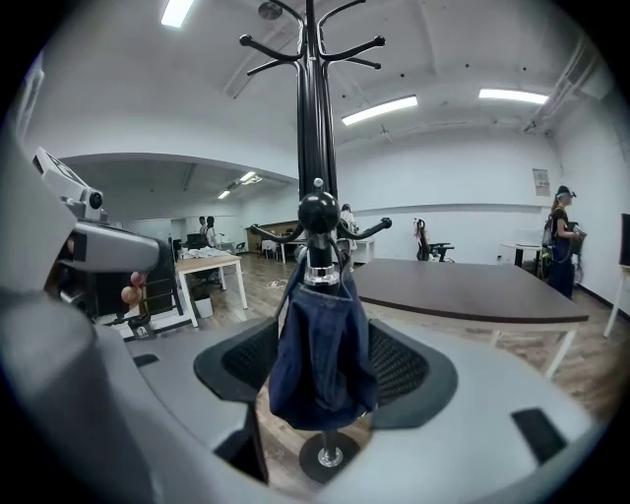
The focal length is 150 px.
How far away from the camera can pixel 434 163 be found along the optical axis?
2.268m

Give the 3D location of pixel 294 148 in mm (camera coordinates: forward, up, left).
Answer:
(2847, 2183, 492)

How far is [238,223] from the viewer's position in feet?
18.777

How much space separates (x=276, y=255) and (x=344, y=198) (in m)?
3.320

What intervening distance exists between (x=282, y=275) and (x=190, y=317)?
2.271m

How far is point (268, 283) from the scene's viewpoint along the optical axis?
119.61 inches

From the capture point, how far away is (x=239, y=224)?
5.745 m

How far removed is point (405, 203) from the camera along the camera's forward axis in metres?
2.814

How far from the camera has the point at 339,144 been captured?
10.519ft

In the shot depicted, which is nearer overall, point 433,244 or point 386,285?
point 386,285

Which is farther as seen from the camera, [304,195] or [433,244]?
[433,244]

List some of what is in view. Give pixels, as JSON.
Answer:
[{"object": "bag", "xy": [322, 345]}]

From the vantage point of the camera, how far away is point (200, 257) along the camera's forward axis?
1.975m

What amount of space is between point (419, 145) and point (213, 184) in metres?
6.429

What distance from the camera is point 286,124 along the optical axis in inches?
101.27

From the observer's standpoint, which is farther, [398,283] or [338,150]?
[338,150]

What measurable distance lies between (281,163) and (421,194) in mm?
2897

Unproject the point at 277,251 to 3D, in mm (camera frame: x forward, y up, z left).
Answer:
(5499, -111, 1528)
